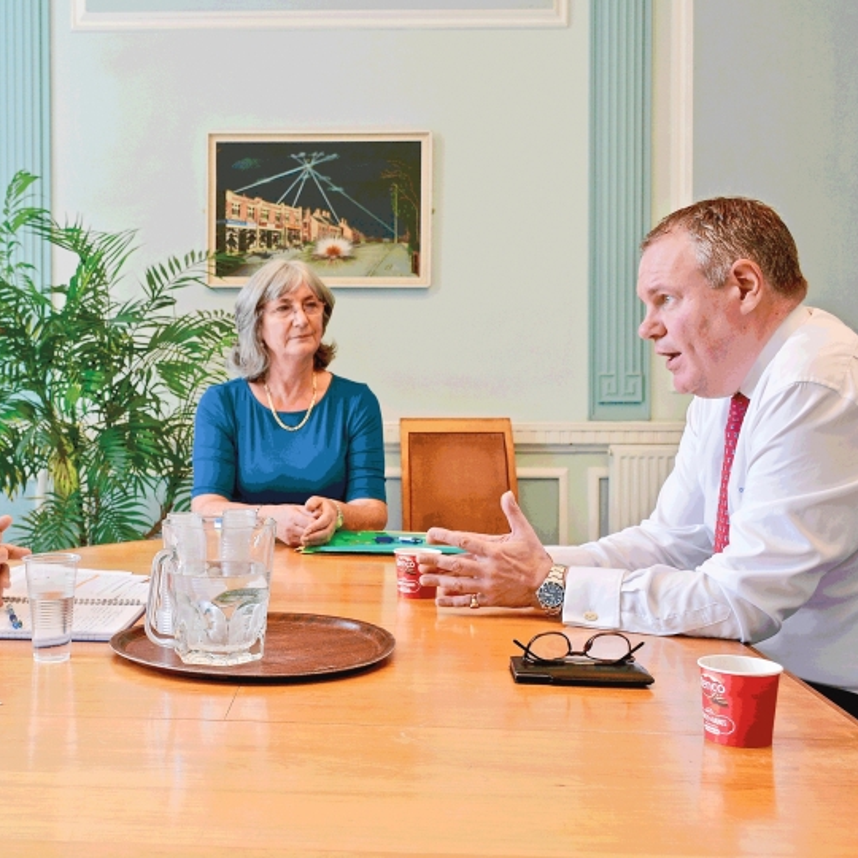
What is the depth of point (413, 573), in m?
1.796
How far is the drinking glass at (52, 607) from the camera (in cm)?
135.4
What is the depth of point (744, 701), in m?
1.033
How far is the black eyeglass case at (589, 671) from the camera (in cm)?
127.1
